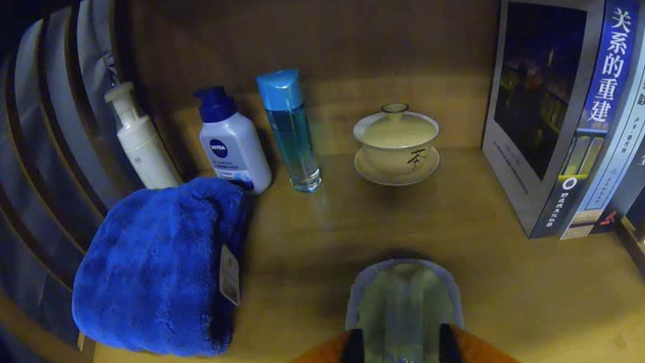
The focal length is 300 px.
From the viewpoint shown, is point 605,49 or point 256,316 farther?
point 256,316

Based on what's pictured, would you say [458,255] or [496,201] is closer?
[458,255]

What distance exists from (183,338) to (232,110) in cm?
23.0

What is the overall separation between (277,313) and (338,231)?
102 millimetres

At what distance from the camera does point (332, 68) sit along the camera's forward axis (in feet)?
1.002

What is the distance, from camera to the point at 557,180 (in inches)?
6.61

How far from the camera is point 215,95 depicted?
0.269 metres

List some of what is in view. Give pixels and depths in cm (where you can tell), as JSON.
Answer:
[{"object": "white pump bottle", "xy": [141, 139]}, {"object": "dark cap", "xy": [217, 106], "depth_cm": 27.3}, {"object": "folded blue towel", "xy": [159, 267], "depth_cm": 18.8}, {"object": "clear drinking glass", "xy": [402, 290]}, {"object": "clear blue bottle", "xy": [290, 130]}, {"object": "lidded tea bowl", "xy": [396, 141], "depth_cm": 26.3}]

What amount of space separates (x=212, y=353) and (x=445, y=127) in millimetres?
352

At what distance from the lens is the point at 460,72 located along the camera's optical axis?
0.285m

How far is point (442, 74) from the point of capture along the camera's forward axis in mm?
292

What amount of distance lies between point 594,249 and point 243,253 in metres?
0.326

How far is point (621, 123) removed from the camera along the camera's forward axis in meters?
0.119

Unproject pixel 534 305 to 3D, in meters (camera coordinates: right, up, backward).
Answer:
(0.149, -0.102, -0.159)

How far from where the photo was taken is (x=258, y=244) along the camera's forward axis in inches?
10.69

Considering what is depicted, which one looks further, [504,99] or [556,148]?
[504,99]

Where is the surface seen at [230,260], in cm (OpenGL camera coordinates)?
(-7.9, -7.0, -23.2)

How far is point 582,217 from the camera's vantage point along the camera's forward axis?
179 millimetres
